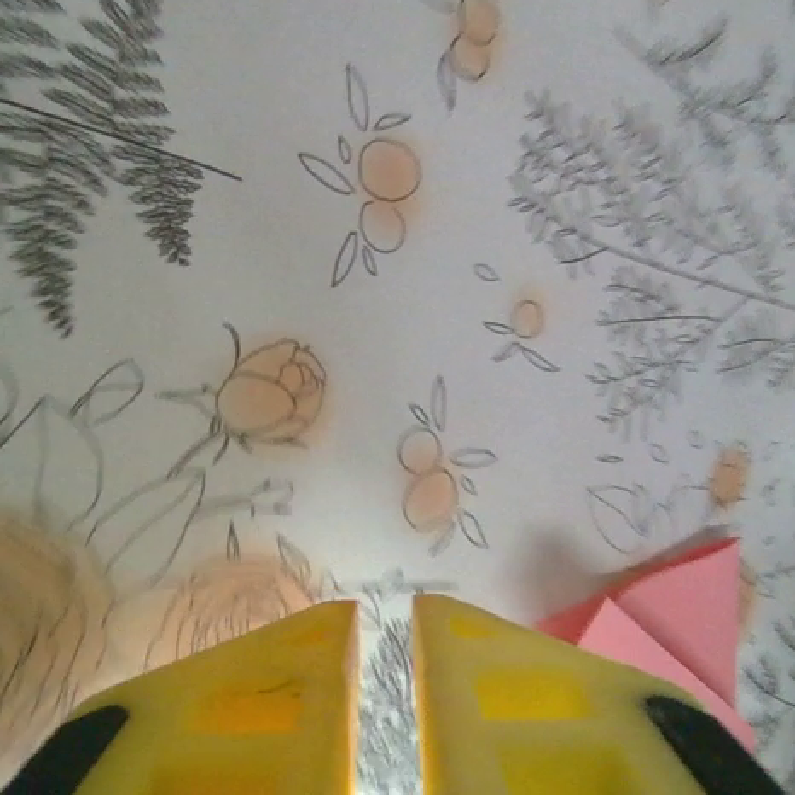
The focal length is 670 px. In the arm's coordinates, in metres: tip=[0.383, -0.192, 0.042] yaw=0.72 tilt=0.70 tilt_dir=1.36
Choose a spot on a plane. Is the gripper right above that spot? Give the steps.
Plane: pixel (659, 633)
Spot straight below the gripper: (303, 579)
Gap right in the picture ≈ 0.102 m
Gap up in the picture ≈ -0.036 m
Picture right, in the arm's axes = (cos(yaw), sin(yaw)) = (cos(0.72), sin(0.72)) = (0.752, 0.659)
Picture up, in the arm's axes = (-sin(yaw), cos(yaw)) = (-0.659, 0.752)
Move = gap right · picture right + gap up · picture up = 0.102 · (0.752, 0.659) + (-0.036) · (-0.659, 0.752) = (0.100, 0.040) m
Target = tip + move = (0.383, -0.192) + (0.100, 0.040) = (0.483, -0.152) m
Length of the move = √(0.100² + 0.040²) = 0.108 m
Lined up (within 0.02 m)? 0.108 ≥ 0.02, so no
